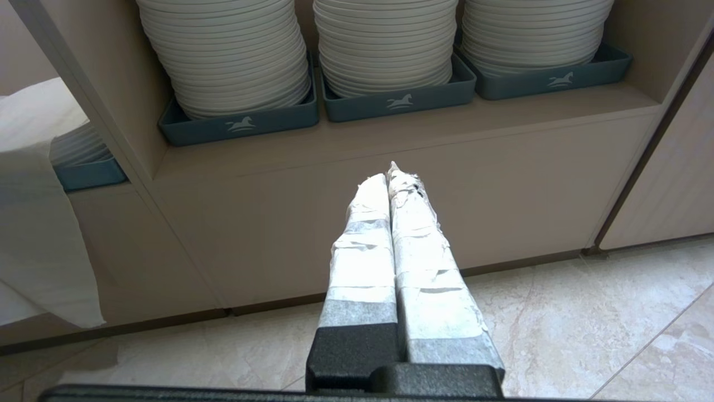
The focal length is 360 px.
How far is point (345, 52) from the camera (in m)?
0.561
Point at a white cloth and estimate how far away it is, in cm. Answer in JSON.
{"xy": [48, 281], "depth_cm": 58.3}
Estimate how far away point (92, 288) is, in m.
0.618
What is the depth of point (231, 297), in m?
0.739
